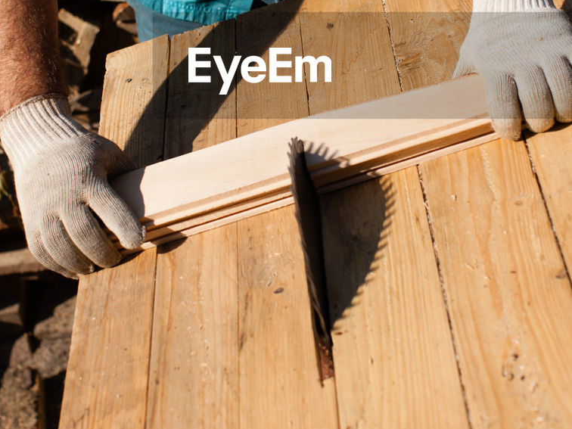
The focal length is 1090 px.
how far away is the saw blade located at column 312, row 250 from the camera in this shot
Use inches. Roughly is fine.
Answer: 45in.
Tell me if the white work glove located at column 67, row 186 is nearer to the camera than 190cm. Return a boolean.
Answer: True
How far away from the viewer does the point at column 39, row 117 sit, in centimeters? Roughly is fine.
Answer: 130cm.
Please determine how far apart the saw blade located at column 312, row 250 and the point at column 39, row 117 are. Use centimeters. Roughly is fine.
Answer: 38cm.
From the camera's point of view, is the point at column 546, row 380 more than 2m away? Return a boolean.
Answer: False
